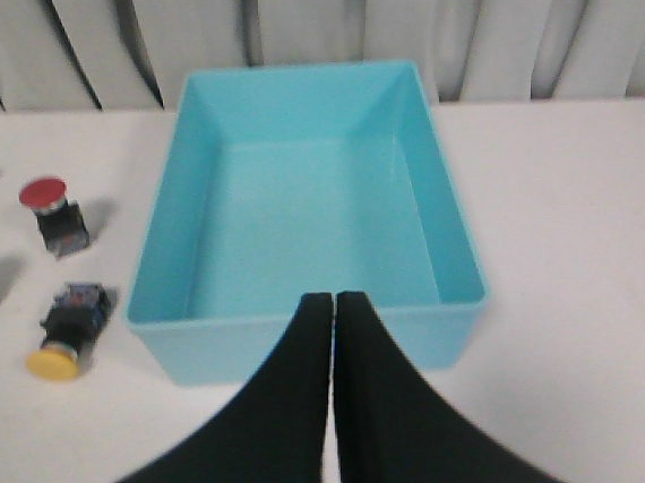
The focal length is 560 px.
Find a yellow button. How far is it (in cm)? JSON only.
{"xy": [49, 363], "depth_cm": 42.3}
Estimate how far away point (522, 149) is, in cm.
62.1
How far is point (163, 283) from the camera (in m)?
0.430
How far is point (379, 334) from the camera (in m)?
0.093
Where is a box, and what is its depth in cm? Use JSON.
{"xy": [306, 182], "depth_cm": 58.5}
